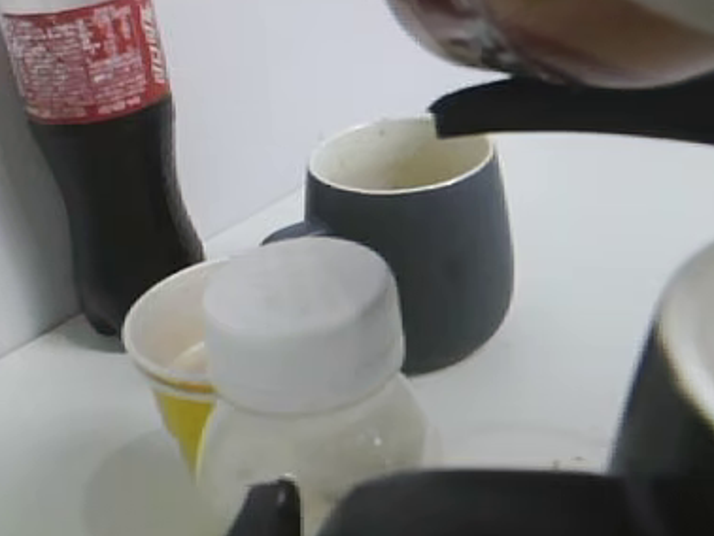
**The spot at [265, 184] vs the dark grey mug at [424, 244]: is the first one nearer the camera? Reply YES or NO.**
NO

